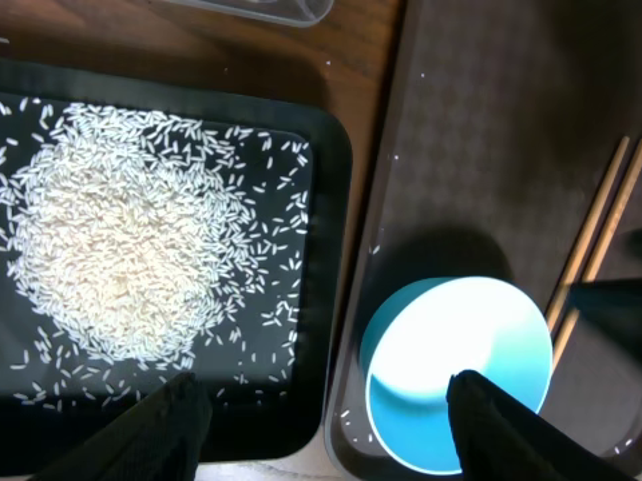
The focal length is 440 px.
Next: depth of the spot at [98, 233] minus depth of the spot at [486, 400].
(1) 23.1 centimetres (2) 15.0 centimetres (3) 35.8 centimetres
(2)
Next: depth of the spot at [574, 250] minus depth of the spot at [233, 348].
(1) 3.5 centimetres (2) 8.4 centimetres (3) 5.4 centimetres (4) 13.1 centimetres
(3)
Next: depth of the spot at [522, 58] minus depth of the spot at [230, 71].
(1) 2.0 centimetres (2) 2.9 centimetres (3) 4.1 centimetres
(3)
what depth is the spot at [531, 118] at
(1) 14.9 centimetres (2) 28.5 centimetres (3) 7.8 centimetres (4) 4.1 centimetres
(2)
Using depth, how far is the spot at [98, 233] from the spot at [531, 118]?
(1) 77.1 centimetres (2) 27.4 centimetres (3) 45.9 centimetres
(2)
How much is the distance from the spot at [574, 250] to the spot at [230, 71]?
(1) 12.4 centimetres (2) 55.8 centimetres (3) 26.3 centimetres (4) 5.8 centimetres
(3)
